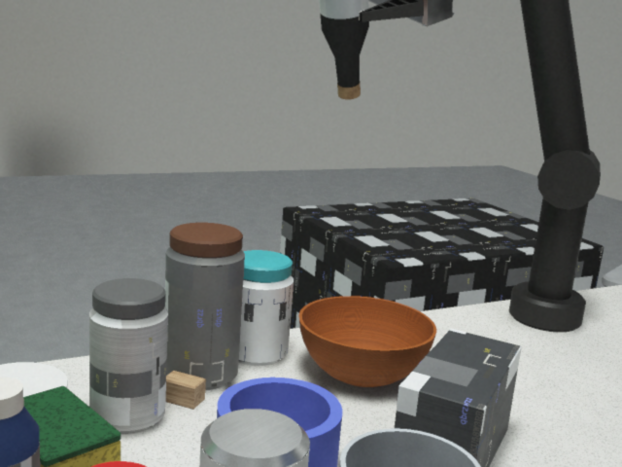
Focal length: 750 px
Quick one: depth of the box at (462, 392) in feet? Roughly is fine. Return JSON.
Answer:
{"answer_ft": 2}
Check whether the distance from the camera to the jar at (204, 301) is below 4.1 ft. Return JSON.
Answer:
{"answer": true}
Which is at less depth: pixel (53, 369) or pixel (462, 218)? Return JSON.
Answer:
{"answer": "pixel (53, 369)"}
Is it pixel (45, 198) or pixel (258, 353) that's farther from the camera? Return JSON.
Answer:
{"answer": "pixel (45, 198)"}
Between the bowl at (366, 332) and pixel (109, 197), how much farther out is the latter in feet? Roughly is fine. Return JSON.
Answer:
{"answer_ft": 12}
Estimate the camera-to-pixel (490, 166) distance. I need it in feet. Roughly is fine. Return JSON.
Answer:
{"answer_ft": 22}
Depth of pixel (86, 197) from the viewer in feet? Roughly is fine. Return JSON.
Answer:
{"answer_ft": 15}
